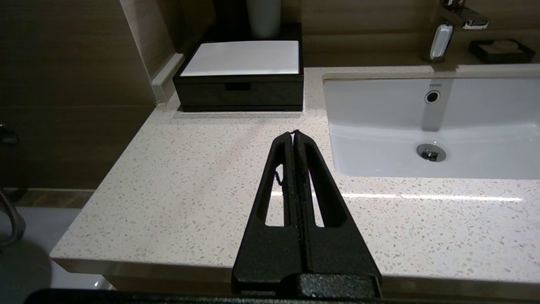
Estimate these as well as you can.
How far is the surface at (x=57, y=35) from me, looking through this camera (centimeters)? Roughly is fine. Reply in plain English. 44 cm from the camera.
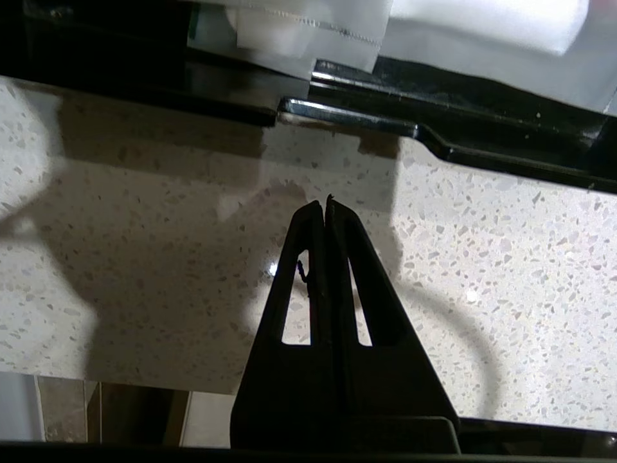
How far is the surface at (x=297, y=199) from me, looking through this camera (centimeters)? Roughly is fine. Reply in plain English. 17 cm from the camera.
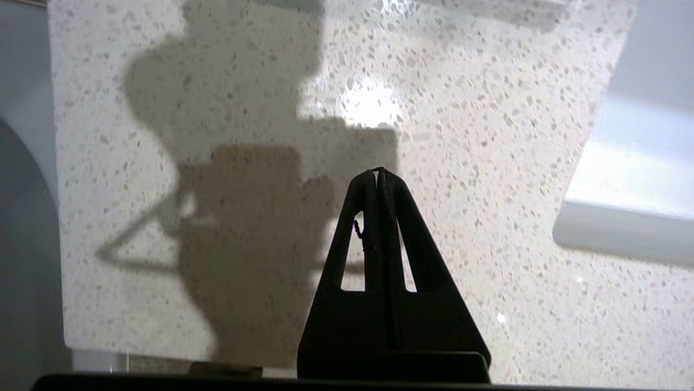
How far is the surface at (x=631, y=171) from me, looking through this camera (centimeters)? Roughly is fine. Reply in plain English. 23 cm from the camera.
